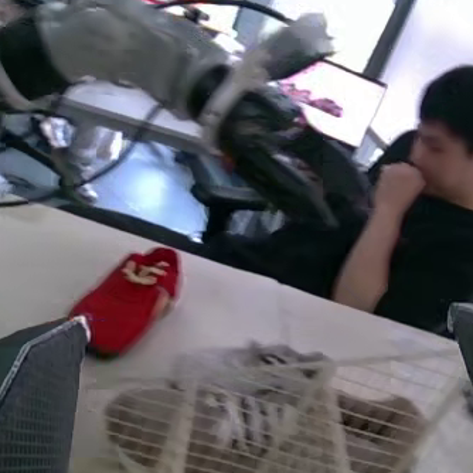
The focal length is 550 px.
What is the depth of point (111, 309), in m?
0.566
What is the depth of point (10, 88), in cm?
41.3
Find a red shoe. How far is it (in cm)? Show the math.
Pixel: (136, 295)
Endpoints: (109, 274), (152, 322)
Size in pixels = √((152 - 109)² + (322 - 274)²) = 64 px
Physical size ≈ 7.1 cm
Depth = focal length × physical size / size in pixels = 550 × 7.1 / 64 = 61.0 cm
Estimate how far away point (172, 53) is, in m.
0.380
